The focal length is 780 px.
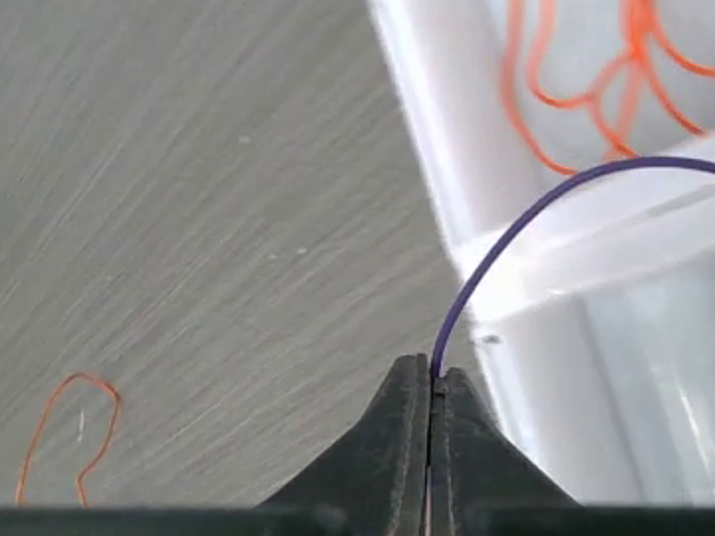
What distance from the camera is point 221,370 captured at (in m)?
0.408

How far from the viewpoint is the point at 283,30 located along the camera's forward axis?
349 mm

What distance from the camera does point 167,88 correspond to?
41.5 cm

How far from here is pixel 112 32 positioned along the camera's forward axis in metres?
0.447

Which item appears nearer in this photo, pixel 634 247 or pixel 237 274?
pixel 634 247

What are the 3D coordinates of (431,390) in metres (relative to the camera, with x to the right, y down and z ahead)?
(0.012, 0.020, 0.124)

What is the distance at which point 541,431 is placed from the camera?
8.90 inches

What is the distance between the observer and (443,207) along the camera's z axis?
0.792 feet

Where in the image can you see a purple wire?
(642,161)

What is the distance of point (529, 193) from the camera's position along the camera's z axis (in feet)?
0.834

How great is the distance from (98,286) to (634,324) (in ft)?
1.135

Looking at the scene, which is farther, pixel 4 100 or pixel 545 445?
pixel 4 100

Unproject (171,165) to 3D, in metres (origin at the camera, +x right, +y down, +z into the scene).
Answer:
(-0.096, -0.053, 0.420)

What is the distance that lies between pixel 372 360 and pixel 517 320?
0.111 meters

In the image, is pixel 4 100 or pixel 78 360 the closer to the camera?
pixel 78 360

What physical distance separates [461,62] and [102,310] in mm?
314

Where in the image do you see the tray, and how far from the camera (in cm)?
(414, 26), 24.6 cm

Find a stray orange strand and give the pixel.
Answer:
[78, 431]

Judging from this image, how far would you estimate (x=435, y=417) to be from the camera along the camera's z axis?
110 millimetres

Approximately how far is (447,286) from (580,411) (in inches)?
3.11
